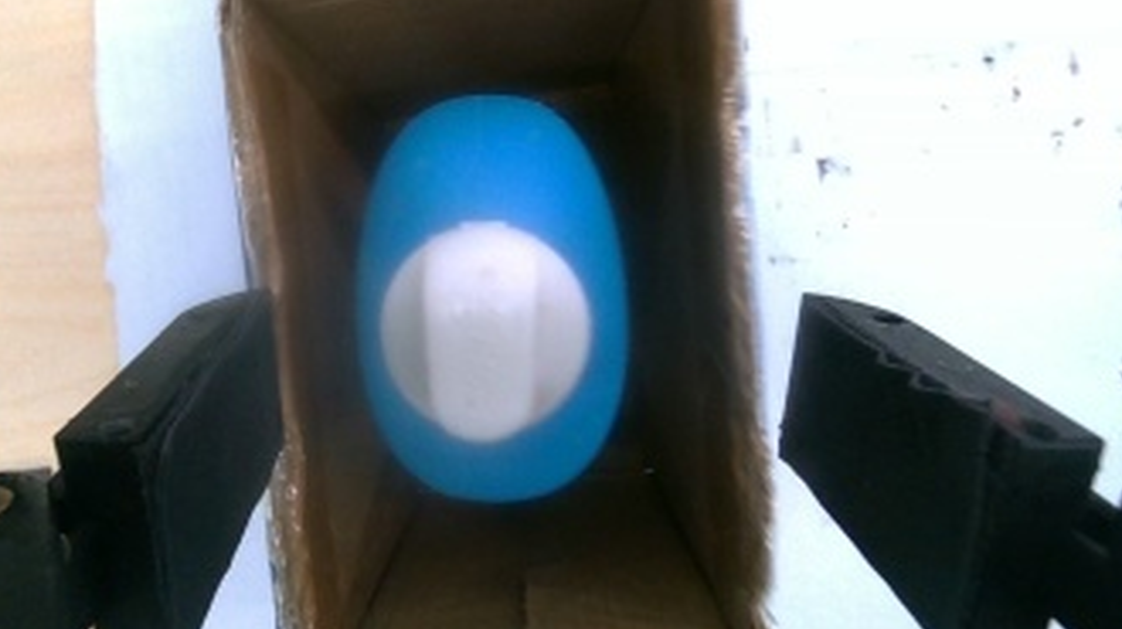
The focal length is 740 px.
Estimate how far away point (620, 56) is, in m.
0.235
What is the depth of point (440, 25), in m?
0.181
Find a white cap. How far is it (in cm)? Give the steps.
Position in the image: (487, 324)
Endpoints: (411, 254), (560, 404)
Apparent size = √((560 − 411)² + (404 − 254)²) = 211 px
Physical size ≈ 3.2 cm
Depth = focal length × physical size ÷ apparent size = 740 × 3.2 ÷ 211 = 11.2 cm
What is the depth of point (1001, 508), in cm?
6.5
